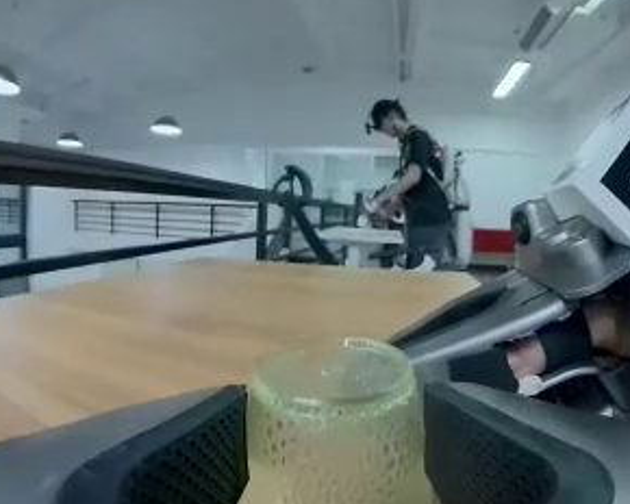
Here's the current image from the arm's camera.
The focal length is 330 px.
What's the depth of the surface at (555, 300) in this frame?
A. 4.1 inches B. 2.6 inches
A
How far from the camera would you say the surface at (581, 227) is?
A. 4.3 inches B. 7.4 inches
A
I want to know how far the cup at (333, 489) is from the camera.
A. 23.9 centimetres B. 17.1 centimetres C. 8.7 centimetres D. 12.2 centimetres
C
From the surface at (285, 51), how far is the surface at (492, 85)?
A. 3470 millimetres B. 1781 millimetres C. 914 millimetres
A
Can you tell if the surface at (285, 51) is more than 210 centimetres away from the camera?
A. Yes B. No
A
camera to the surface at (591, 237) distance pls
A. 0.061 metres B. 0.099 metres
B
